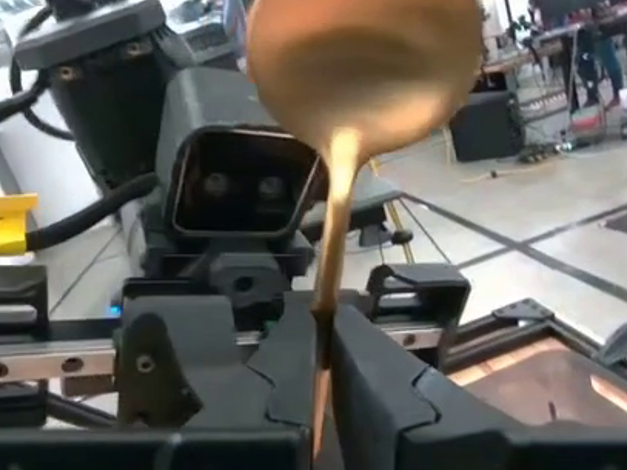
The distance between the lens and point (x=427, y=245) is 3.4 metres.
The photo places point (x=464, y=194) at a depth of 4.2 metres.
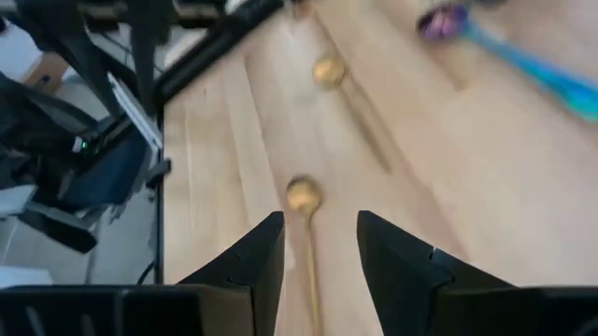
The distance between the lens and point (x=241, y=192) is 0.4 metres.
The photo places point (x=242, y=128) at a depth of 0.4 metres.
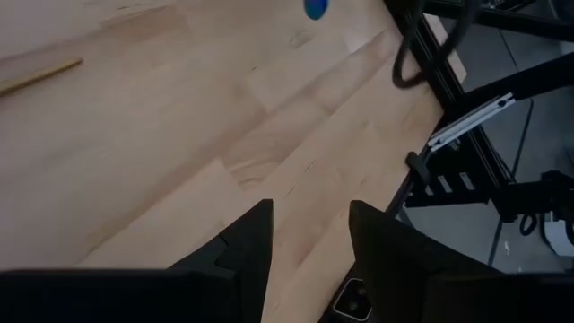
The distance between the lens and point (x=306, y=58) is 0.4 metres.
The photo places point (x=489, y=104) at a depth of 0.5 metres.
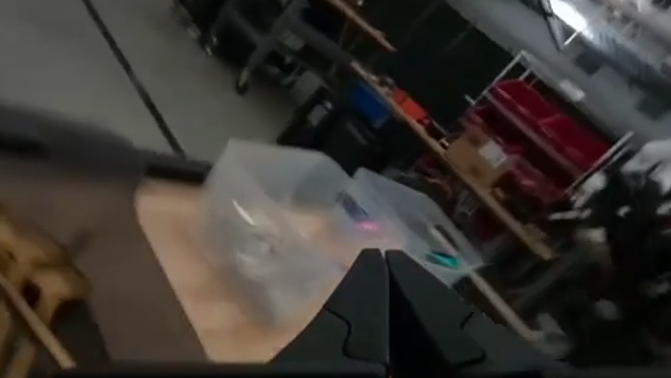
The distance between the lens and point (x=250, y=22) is 3.9 metres.
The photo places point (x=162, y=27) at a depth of 3.6 metres.
